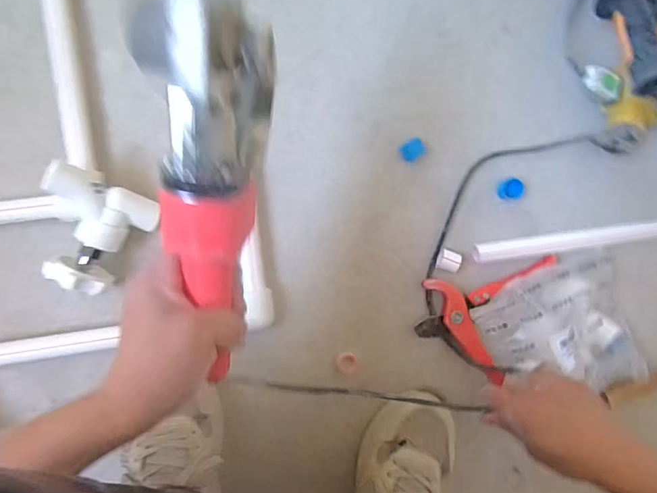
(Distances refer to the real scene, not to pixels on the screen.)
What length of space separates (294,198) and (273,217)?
0.034m

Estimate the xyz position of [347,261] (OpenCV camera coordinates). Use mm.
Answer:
(25, 20, 564)

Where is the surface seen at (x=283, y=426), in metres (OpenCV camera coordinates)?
(-0.056, 0.230, 0.561)

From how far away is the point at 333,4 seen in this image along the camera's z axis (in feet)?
1.819

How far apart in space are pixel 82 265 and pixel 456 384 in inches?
18.18

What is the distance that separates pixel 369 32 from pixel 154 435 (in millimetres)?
533

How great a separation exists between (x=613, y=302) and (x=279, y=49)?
1.770ft

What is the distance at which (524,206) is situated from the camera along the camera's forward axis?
56.1 cm

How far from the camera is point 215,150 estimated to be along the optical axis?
268 mm

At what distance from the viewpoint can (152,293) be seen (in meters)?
0.300

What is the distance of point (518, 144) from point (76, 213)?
0.524 meters

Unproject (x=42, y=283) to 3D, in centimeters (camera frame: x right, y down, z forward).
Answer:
(-33.5, 4.4, 53.4)

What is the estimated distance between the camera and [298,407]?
0.560 meters

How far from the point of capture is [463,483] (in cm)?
58.3

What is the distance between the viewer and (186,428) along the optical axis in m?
0.477

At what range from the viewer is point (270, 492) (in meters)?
0.569

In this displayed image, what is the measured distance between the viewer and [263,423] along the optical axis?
55.5cm

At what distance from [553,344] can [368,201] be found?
274 millimetres
